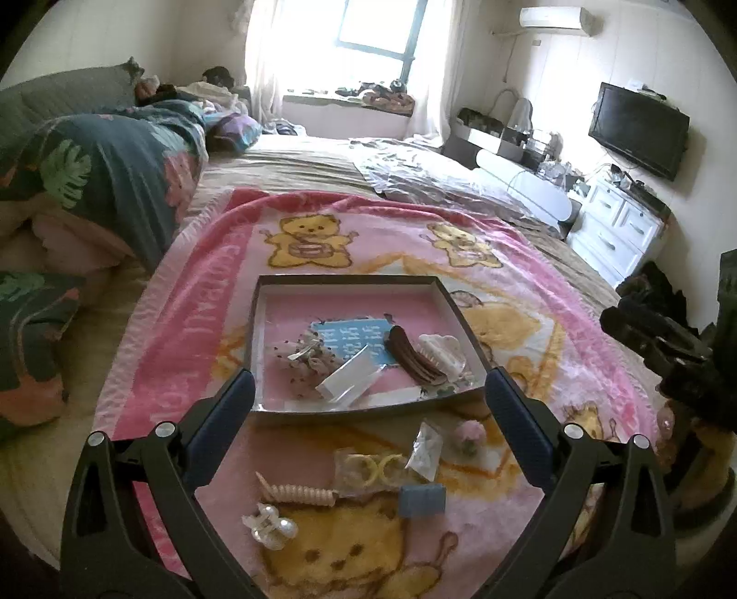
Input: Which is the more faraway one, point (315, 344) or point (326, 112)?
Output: Point (326, 112)
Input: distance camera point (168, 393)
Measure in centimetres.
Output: 26.8 cm
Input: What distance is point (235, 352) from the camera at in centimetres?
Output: 34.0 cm
